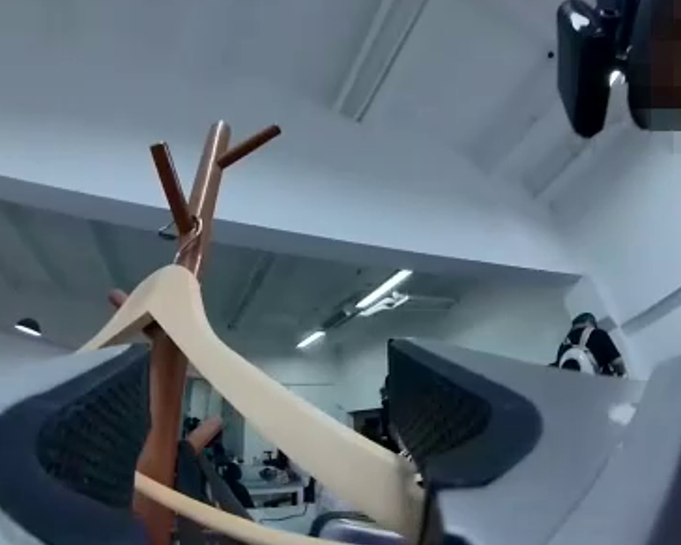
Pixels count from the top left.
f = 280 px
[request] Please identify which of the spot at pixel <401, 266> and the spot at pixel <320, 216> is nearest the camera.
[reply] spot at pixel <320, 216>
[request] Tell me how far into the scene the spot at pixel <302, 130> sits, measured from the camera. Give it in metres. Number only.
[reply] 1.81
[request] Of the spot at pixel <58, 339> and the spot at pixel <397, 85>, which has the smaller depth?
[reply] spot at pixel <397, 85>
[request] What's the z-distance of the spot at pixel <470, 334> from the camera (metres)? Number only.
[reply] 4.16
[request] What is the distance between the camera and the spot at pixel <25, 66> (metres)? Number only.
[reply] 0.89
